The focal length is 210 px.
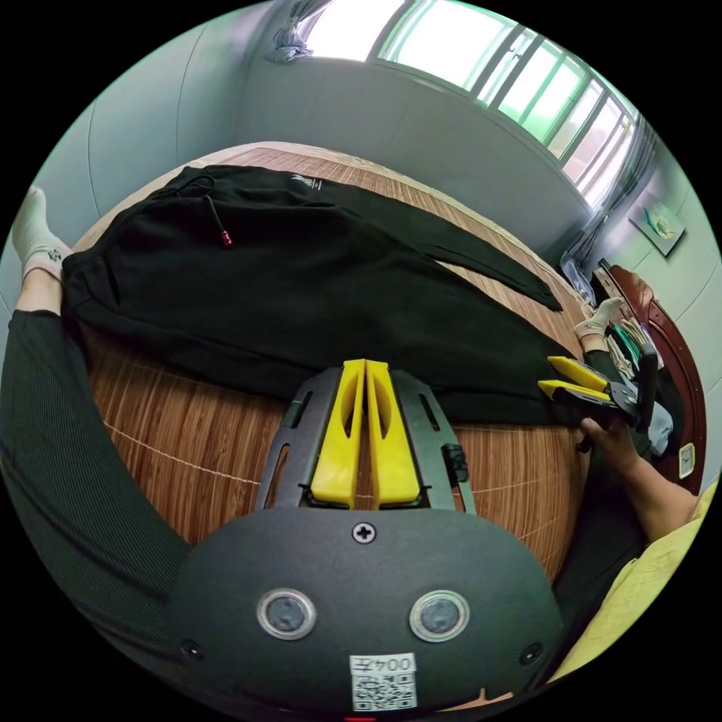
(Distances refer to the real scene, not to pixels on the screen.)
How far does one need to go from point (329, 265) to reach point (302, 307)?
0.257 feet

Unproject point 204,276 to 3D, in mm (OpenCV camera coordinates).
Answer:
(-175, -100, 180)

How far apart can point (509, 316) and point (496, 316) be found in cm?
5.2

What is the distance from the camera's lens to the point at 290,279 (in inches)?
8.59

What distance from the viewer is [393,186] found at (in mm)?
554

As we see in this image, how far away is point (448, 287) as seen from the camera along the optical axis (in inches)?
12.39

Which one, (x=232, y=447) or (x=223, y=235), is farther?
(x=223, y=235)

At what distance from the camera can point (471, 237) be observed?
52.1 centimetres

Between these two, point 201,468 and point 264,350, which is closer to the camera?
point 201,468

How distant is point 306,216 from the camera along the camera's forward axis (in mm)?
242

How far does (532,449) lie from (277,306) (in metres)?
0.368

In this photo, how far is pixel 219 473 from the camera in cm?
13.0

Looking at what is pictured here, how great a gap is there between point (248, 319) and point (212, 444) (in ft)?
0.384

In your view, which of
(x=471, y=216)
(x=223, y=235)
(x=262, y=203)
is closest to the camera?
(x=223, y=235)

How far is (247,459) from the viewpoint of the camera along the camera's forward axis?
5.54 inches

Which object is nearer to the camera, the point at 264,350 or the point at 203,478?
the point at 203,478

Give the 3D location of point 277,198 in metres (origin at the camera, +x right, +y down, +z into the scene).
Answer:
(-0.162, -0.316, 0.298)

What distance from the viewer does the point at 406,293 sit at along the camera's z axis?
0.885 feet

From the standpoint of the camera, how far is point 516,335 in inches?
12.84

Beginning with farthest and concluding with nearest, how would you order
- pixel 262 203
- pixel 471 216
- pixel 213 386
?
pixel 471 216
pixel 262 203
pixel 213 386

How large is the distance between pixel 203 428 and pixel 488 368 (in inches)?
12.56

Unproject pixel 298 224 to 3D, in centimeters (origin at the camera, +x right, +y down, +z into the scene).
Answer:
(-8.9, -19.5, 24.0)

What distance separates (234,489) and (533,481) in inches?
13.57
